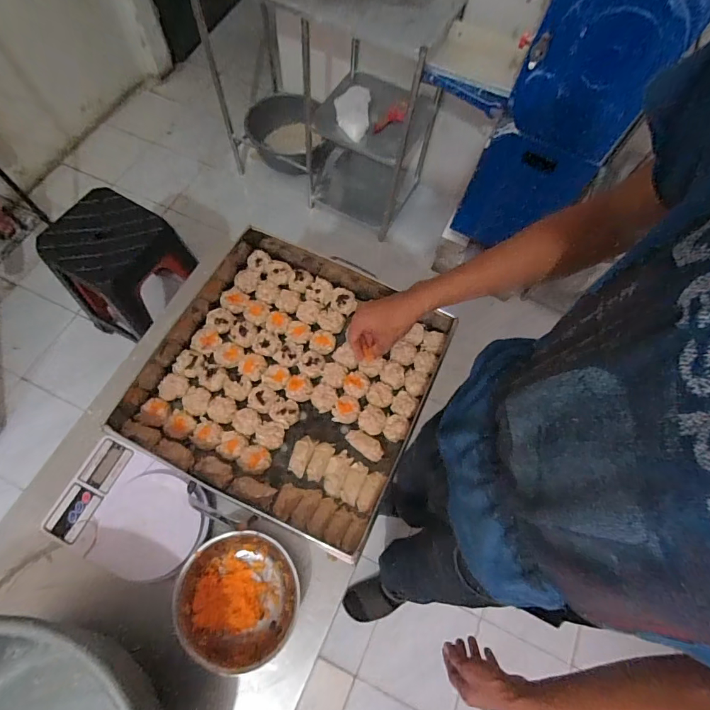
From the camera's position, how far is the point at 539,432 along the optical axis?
34.4 centimetres

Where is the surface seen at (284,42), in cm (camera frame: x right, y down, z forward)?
(-26.7, -118.0, 150.0)

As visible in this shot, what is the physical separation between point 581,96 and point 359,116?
746 millimetres

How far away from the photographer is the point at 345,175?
188.1 centimetres

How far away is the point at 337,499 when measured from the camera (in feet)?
1.988

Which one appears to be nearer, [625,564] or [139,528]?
[625,564]

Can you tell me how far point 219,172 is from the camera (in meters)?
1.914

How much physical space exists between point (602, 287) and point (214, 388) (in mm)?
554

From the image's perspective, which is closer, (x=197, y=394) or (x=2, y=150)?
(x=197, y=394)

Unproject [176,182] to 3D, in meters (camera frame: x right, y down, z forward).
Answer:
(-0.826, -0.797, 1.839)

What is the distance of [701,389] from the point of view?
0.216 metres

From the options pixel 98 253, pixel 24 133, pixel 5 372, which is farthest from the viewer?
pixel 24 133

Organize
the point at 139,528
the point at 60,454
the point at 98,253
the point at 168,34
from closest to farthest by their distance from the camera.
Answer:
the point at 139,528
the point at 60,454
the point at 98,253
the point at 168,34

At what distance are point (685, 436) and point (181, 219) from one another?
77.68 inches

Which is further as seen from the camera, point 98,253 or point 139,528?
point 98,253

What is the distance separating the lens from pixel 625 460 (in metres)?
0.255

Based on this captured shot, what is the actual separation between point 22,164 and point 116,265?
96.7 cm

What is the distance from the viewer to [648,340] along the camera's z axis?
0.251 metres

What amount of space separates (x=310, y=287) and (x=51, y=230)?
2.857ft

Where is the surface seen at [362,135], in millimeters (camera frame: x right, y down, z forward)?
(29, -810, 1464)

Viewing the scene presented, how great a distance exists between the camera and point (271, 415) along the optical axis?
641mm

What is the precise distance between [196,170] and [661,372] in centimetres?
209.9

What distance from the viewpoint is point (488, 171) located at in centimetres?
123.1
